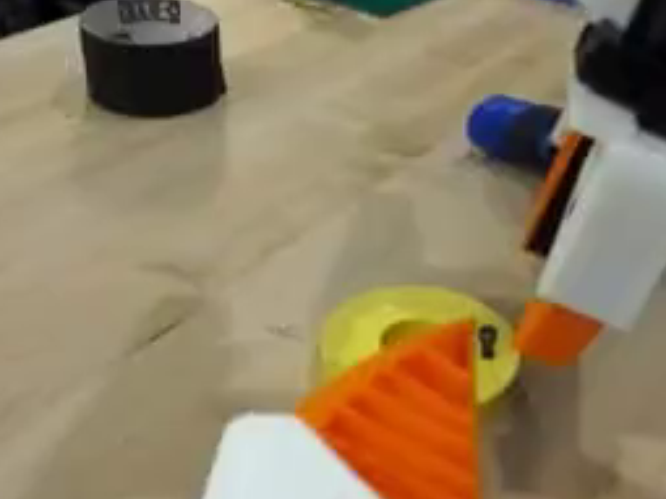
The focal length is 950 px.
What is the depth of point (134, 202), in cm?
52.2
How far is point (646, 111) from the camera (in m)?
0.308
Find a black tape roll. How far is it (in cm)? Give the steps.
Position in the image: (150, 32)
Edge pixels: (86, 63), (218, 49)
Apparent size = √((218 - 86)² + (63 - 49)²) = 133 px
Actual size ≈ 8.0 cm
Depth = focal length · actual size / apparent size = 950 · 8.0 / 133 = 57.1 cm
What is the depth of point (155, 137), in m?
0.581
